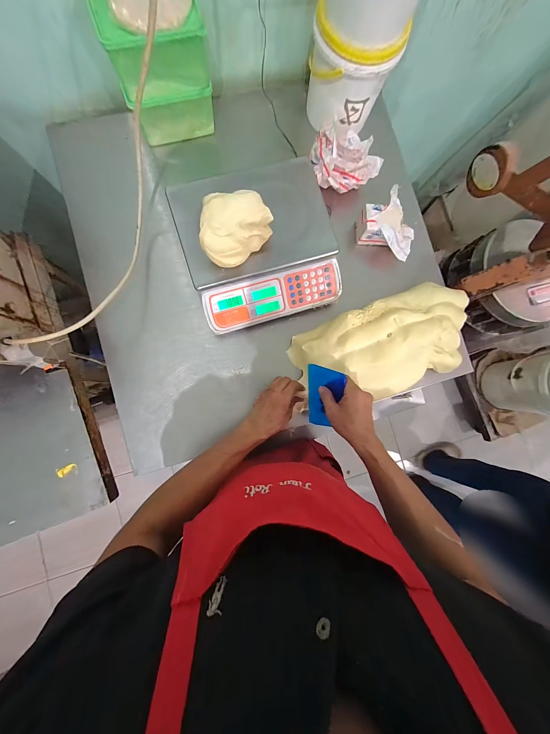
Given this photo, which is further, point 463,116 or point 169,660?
point 463,116

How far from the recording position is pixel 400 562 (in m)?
0.227

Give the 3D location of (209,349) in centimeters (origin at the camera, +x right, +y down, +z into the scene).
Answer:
(-16.1, -4.4, 61.3)

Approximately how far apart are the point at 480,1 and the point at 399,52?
411 mm

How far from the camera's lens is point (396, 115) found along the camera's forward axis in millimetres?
915

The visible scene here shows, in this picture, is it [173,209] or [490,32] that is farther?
[490,32]

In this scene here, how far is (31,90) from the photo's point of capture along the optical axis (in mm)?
564

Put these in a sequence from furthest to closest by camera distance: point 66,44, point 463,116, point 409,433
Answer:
point 409,433, point 463,116, point 66,44

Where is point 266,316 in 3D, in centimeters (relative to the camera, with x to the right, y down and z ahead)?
(-2.1, -12.0, 59.4)

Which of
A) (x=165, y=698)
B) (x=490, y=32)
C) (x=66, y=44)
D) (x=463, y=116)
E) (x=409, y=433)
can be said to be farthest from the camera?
(x=409, y=433)

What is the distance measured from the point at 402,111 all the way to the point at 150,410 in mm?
1320

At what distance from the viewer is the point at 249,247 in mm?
502

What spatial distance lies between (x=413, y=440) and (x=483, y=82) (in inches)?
60.92

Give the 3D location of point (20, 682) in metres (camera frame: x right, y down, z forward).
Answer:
(-0.177, 0.220, 0.174)

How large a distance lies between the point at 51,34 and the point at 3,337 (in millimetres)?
602

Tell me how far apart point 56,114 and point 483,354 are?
6.318ft

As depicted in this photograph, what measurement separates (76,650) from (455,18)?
1379mm

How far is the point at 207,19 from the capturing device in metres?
0.536

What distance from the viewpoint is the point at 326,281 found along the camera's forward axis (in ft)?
1.922

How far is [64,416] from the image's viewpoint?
2.073 ft

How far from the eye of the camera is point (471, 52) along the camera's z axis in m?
0.762

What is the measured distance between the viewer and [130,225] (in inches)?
24.51

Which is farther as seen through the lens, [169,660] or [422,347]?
[422,347]
